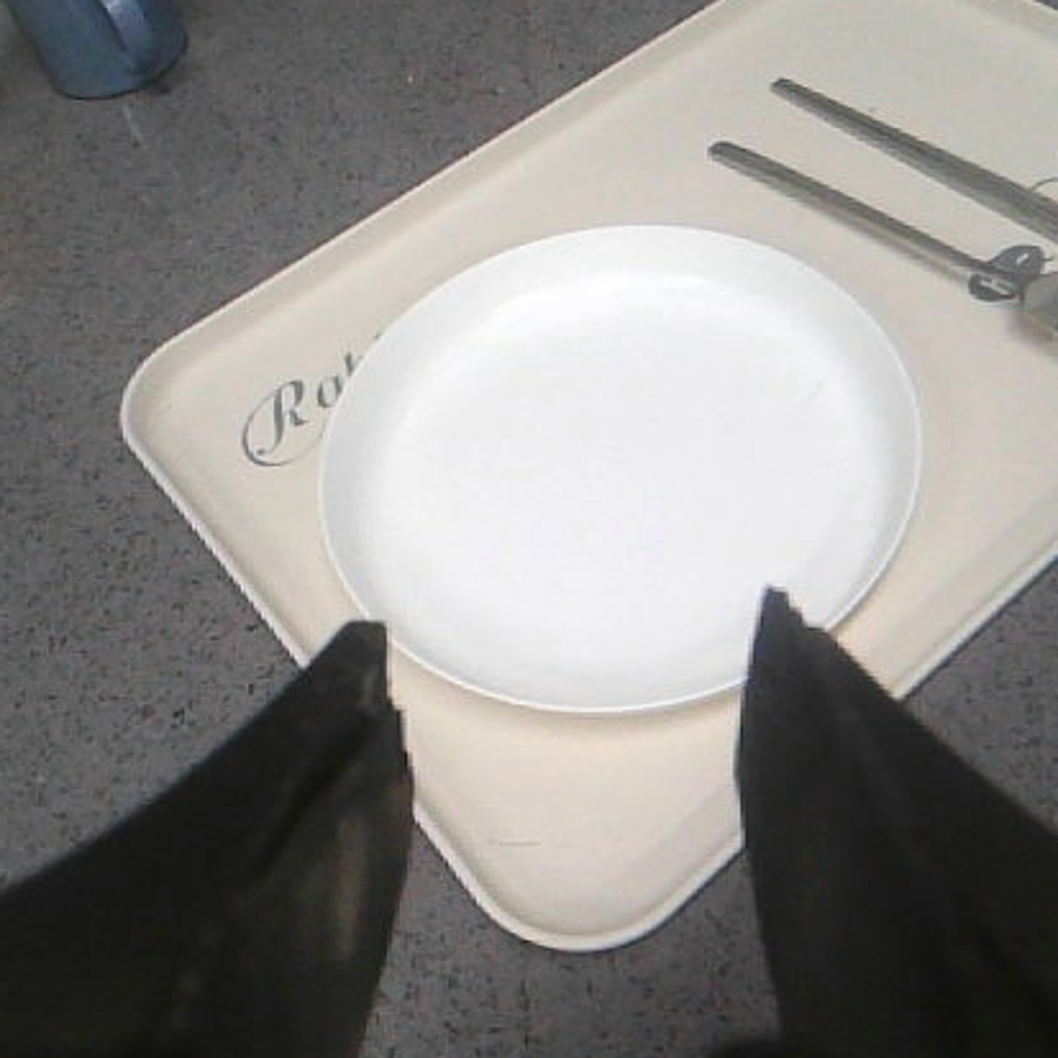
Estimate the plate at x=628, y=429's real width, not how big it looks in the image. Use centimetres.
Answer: 18.2 cm.
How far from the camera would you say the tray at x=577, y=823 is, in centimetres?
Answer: 33.0 cm.
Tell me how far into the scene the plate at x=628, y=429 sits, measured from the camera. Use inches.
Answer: 16.0 in.
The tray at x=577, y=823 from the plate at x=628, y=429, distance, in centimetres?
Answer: 12.9 cm.
